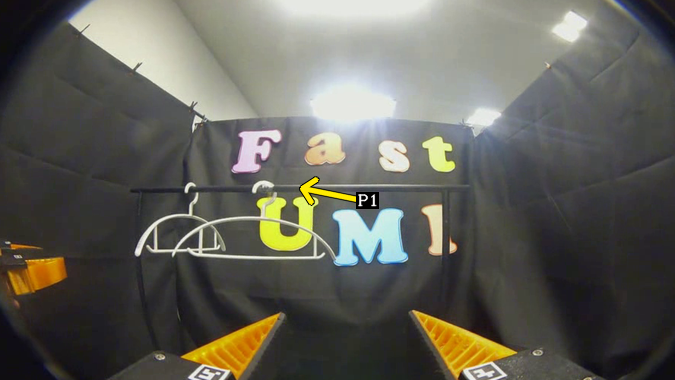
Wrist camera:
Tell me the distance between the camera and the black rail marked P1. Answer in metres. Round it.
0.5 m
